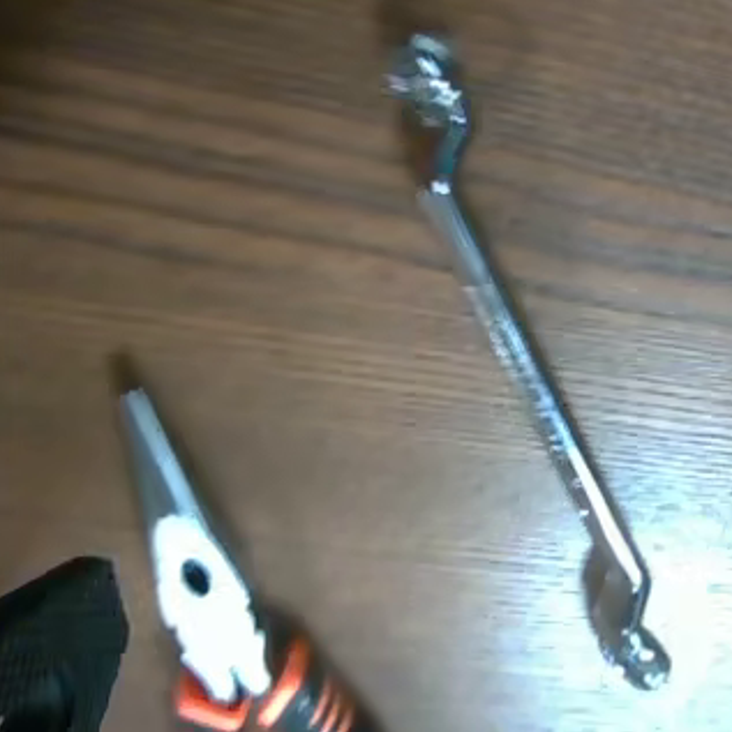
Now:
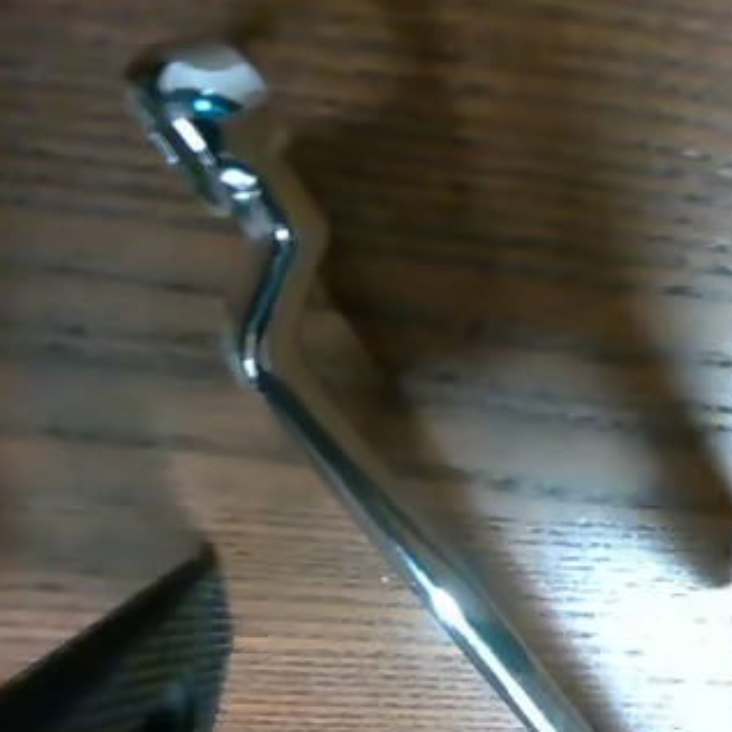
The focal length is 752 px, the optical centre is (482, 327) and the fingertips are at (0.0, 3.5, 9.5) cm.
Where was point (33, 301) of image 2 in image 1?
[306, 160]
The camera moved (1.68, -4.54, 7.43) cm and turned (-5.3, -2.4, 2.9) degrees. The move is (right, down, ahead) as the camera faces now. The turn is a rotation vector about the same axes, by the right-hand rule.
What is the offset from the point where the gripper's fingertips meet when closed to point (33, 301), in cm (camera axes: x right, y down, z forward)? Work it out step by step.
Match in image 1: (306, 160)
Lens distortion: small
Without the rotation = (306, 160) rotated by (5.3, 2.4, -2.9) degrees = (325, 96)
Disparity in x = 325 - 33 = 292 px
Pixels from centre = 325 - 482 = -157 px
Depth = (focal length * move right - pixels from centre * move ahead) / disparity = (752 * 1.68 - (-157) * 7.43) / 292 = (1263.36 - (-1166.51)) / 292 = 2429.87 / 292 = 8.3 cm
Right of the camera = (x - centre x) * depth / focal length = (33 - 482) * 8.3 / 752 = -5.0 cm
Down from the camera = (y - centre y) * depth / focal length = (301 - 327) * 8.3 / 752 = -0.3 cm
From the fingertips = (right, down, depth) - fingertips = (-5.0, -0.3, 8.3) - (0.0, 3.5, 9.5) = (-5.0, -3.8, -1.2) cm
Between the fingers? no
